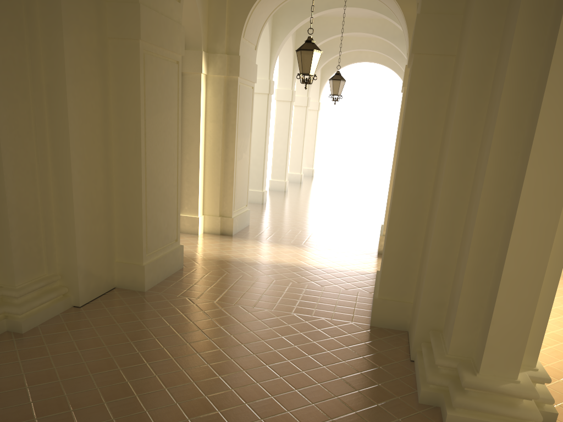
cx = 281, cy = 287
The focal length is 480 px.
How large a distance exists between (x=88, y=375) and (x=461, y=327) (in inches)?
153

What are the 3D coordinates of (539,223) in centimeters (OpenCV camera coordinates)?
(222, -55, 415)

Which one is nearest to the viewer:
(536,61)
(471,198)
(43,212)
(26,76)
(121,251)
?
(536,61)

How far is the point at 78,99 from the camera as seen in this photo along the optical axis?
6.10 meters

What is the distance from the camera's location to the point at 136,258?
7.46 metres

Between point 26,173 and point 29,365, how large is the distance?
236 cm

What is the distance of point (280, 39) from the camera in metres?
15.1

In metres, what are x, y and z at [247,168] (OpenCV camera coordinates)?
(-0.88, -3.06, 12.33)

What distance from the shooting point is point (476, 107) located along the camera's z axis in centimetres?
497

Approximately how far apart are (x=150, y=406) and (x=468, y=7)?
17.4ft

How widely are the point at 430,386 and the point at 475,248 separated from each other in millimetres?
1491

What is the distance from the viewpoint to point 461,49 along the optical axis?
5314 mm

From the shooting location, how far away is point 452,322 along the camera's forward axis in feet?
16.5

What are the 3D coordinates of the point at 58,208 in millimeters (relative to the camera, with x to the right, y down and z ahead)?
(-2949, -1046, 6353)

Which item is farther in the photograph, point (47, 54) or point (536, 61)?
point (47, 54)

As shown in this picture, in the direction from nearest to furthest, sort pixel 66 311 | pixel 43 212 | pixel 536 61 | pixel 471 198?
pixel 536 61
pixel 471 198
pixel 43 212
pixel 66 311

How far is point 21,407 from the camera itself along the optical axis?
4.41 m

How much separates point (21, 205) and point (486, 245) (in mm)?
5304

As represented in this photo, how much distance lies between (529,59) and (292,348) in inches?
152

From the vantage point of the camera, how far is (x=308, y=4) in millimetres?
14609

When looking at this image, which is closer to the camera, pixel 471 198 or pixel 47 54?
pixel 471 198

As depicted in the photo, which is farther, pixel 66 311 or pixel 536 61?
pixel 66 311

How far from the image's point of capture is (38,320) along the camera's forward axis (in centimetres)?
609
